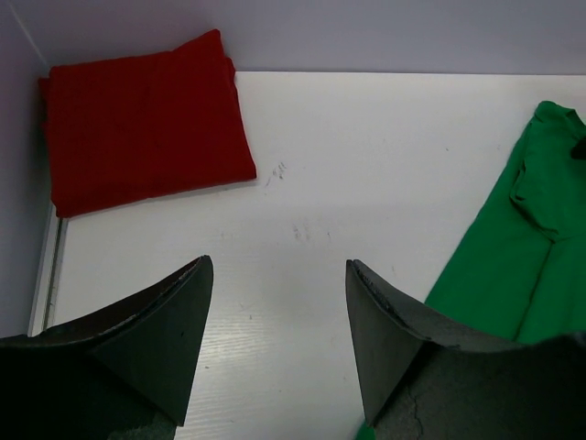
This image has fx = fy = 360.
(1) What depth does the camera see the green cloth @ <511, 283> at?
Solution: About 424 millimetres.
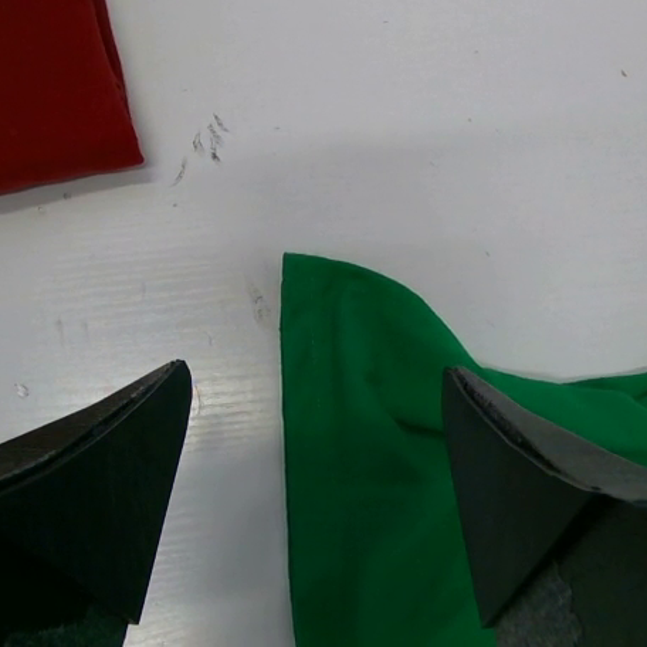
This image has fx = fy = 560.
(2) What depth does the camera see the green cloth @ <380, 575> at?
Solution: About 230 millimetres.
